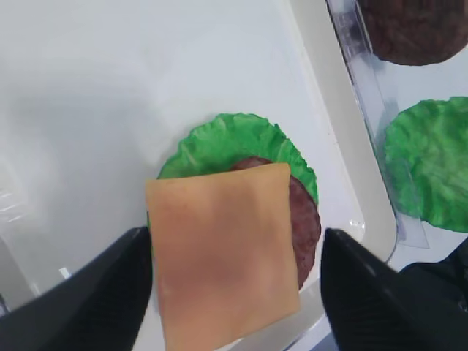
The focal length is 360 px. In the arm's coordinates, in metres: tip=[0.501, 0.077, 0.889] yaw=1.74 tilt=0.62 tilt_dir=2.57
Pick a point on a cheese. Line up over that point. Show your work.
Cheese: at (223, 252)
Spot straight below the gripper: (195, 229)
Error right in the picture ~ 0.013 m
Error up in the picture ~ -0.011 m
Picture right, in the arm's axes = (cos(yaw), sin(yaw)) = (cos(1.74), sin(1.74)) = (-0.168, 0.986)
Picture up, in the arm's axes = (-sin(yaw), cos(yaw)) = (-0.986, -0.168)
Move = error right * picture right + error up * picture up = 0.013 * (-0.168, 0.986) + (-0.011) * (-0.986, -0.168) = (0.009, 0.015) m
Target = tip + move = (0.501, 0.077) + (0.009, 0.015) = (0.510, 0.092) m
Length of the move = sqrt(0.009**2 + 0.015**2) = 0.017 m
Lined up before moving (within 0.02 m)? 0.017 < 0.02, so yes
